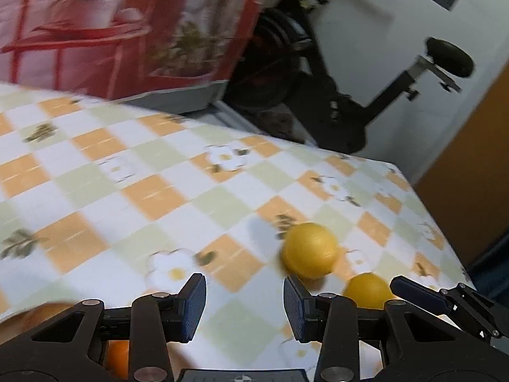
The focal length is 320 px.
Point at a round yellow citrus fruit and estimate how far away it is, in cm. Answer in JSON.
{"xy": [310, 252], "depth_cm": 30.8}
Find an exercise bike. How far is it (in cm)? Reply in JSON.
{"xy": [267, 81], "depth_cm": 131.9}
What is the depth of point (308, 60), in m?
1.19
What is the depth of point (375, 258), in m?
0.40
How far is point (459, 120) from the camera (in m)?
1.13
